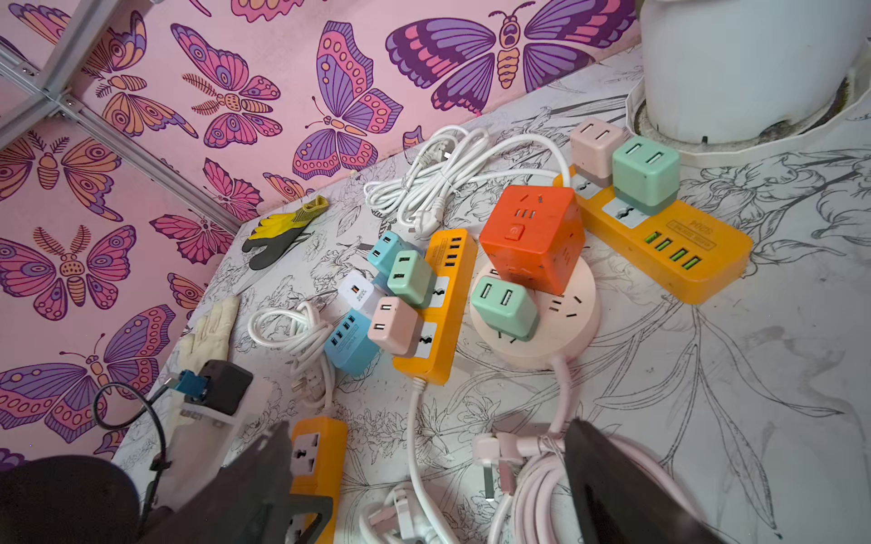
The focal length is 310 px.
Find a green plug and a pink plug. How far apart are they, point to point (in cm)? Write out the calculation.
Green plug: pixel (410, 277), depth ≈ 29.2 cm
Pink plug: pixel (393, 325), depth ≈ 27.3 cm
Offset across the image ≈ 4.2 cm
Depth offset = 29.2 - 27.3 = 1.9 cm
Distance = √(offset across the image² + depth offset²) = √(4.2² + 1.9²) = 4.6 cm
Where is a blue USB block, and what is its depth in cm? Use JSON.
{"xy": [351, 346], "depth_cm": 34.4}
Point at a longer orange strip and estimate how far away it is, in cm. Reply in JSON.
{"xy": [443, 349], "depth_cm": 29.3}
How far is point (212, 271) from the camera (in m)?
0.81
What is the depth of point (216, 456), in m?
0.20
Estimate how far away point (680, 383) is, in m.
0.21
